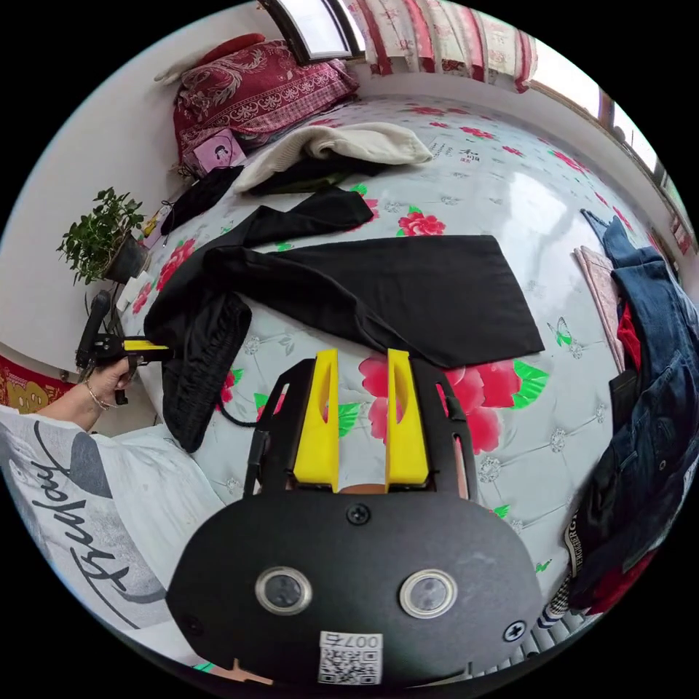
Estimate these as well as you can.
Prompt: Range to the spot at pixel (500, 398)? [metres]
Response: 0.175 metres

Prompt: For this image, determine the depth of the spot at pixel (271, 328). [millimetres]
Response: 256 millimetres

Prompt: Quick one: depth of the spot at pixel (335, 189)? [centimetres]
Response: 31.1 centimetres

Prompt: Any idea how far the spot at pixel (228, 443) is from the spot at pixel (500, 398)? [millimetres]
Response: 325 millimetres

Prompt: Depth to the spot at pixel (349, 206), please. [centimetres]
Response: 28.5 centimetres

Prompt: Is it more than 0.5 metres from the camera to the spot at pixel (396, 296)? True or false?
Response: false

